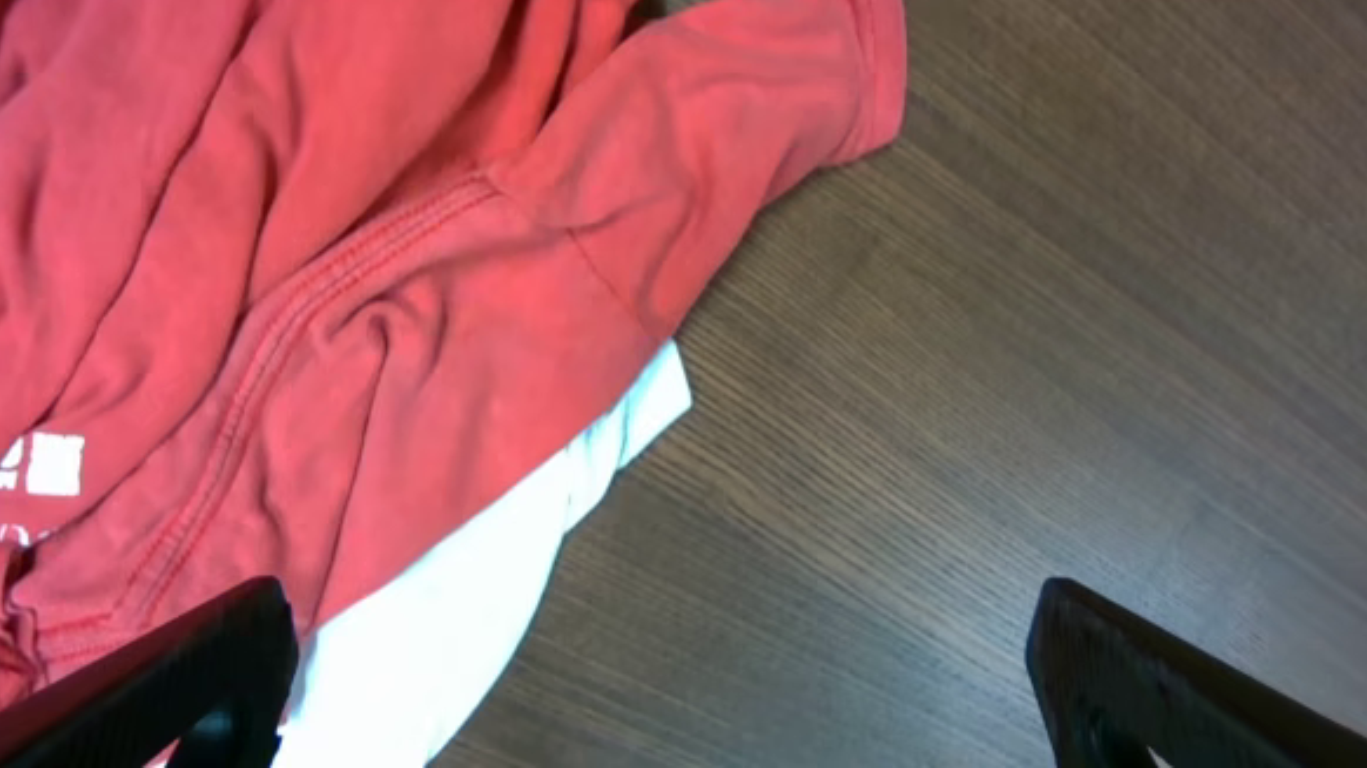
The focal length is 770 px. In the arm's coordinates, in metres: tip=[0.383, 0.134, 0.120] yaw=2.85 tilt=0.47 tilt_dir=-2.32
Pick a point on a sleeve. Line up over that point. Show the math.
Sleeve: pixel (748, 95)
Spot straight below the gripper: (568, 451)
Gap right in the picture ≈ 0.047 m
Gap up in the picture ≈ 0.098 m
Picture right, in the arm's axes = (cos(yaw), sin(yaw)) = (cos(2.85), sin(2.85)) = (-0.958, 0.287)
Picture up, in the arm's axes = (-sin(yaw), cos(yaw)) = (-0.287, -0.958)
Move = gap right * picture right + gap up * picture up = 0.047 * (-0.958, 0.287) + 0.098 * (-0.287, -0.958) = (-0.073, -0.080) m
Goal = tip + move = (0.383, 0.134) + (-0.073, -0.080) = (0.310, 0.054) m
Length of the move = sqrt((-0.073)^2 + (-0.080)^2) = 0.108 m
Already lined up (within 0.02 m)? 0.108 >= 0.02, so no
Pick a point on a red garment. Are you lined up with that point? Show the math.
Red garment: pixel (299, 287)
Spot straight below the gripper: (568, 451)
Gap right in the picture ≈ -0.066 m
Gap up in the picture ≈ 0.044 m
Picture right, in the arm's axes = (cos(yaw), sin(yaw)) = (cos(2.85), sin(2.85)) = (-0.958, 0.287)
Picture up, in the arm's axes = (-sin(yaw), cos(yaw)) = (-0.287, -0.958)
Move = gap right * picture right + gap up * picture up = -0.066 * (-0.958, 0.287) + 0.044 * (-0.287, -0.958) = (0.051, -0.061) m
Goal = tip + move = (0.383, 0.134) + (0.051, -0.061) = (0.434, 0.073) m
Length of the move = sqrt(0.051^2 + (-0.061)^2) = 0.080 m
Lined up (within 0.02 m)? 0.080 >= 0.02, so no
